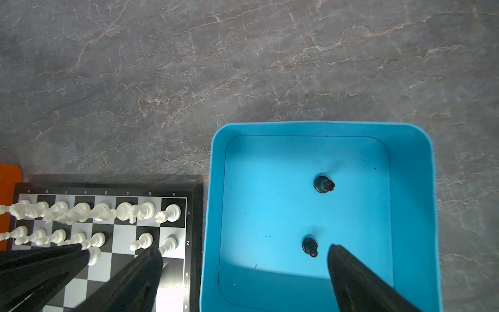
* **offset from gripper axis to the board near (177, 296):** 7.2 cm left, 13.3 cm down
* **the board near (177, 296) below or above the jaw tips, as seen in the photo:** Below
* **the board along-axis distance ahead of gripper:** 4.7 cm
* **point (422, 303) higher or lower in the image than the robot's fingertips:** Lower
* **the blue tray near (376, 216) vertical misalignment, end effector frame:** 5.0 cm down
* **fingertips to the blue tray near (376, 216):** 16.8 cm
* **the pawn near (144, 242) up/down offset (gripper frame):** 8.5 cm down
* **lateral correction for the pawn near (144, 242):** Left
